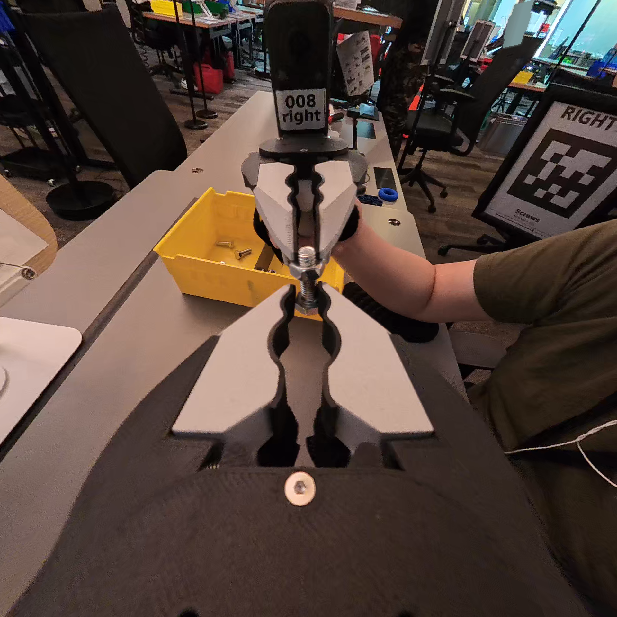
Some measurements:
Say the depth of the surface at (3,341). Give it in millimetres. 367 millimetres
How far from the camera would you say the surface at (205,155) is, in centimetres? 91.8 centimetres
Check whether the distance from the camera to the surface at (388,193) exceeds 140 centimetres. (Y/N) N
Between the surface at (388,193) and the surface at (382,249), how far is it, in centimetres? 61.5 centimetres
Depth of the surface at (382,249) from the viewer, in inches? 15.0 inches
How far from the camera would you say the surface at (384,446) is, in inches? 2.4 inches
